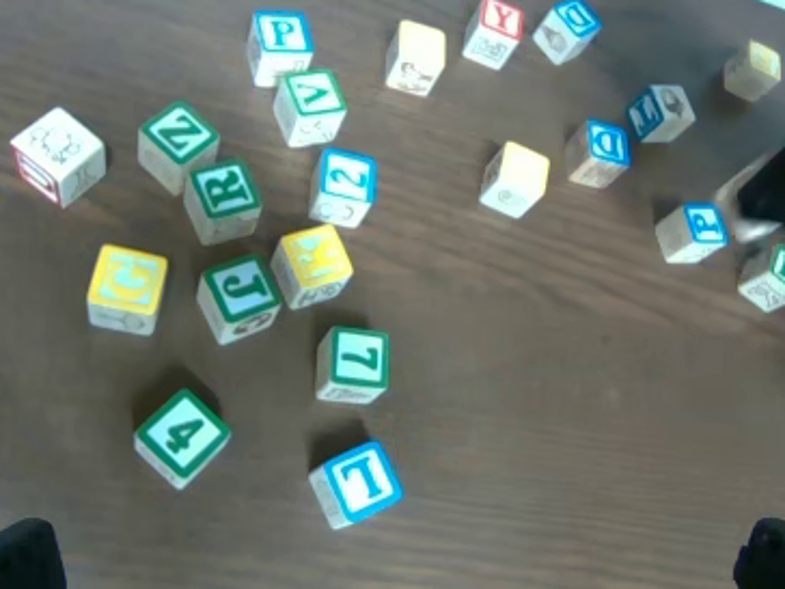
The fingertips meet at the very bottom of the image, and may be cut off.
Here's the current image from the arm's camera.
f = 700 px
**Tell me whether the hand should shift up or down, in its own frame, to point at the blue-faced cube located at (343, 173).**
down

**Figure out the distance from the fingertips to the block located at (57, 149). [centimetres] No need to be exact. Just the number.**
31

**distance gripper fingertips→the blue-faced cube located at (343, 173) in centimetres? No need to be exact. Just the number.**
31

